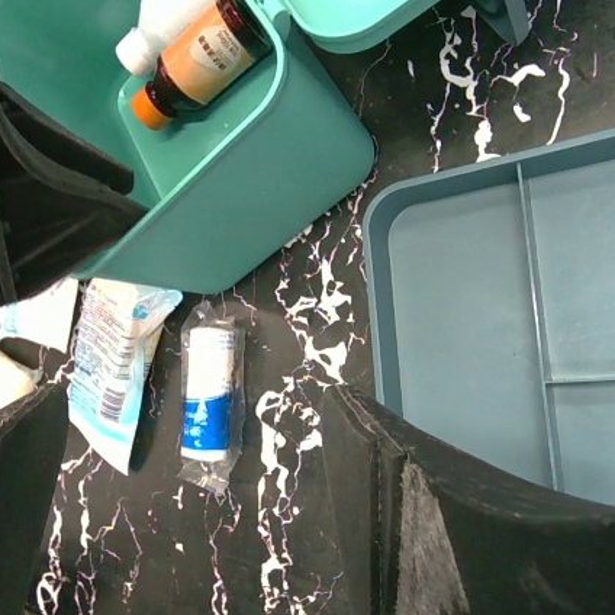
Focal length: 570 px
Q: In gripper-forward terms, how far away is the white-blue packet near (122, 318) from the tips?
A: 17.4 cm.
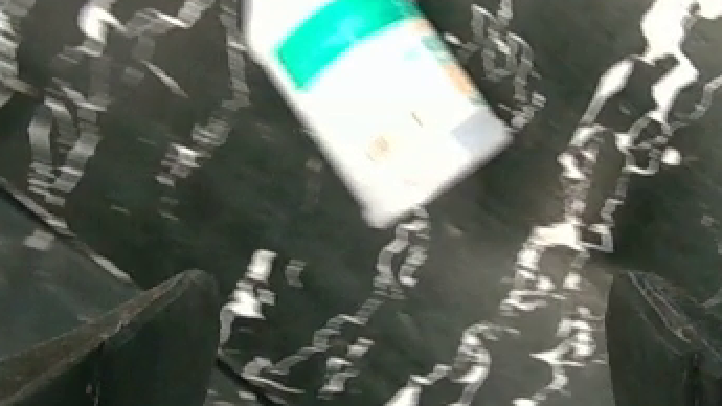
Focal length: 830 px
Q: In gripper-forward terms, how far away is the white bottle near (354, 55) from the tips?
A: 7.6 cm.
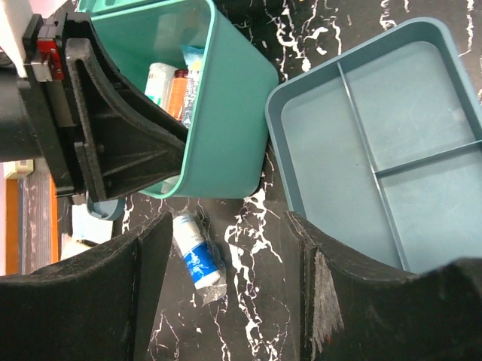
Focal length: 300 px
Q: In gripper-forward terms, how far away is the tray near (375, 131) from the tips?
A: 11.7 cm.
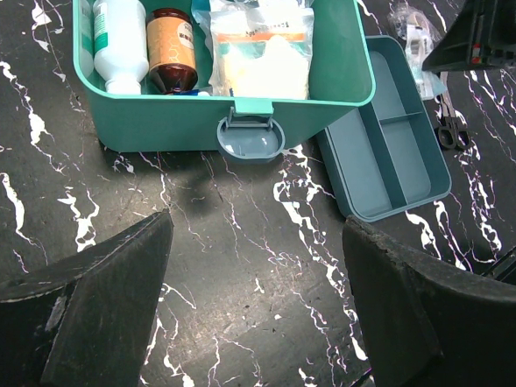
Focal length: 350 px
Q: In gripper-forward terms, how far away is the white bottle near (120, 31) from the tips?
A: 20.2 cm.
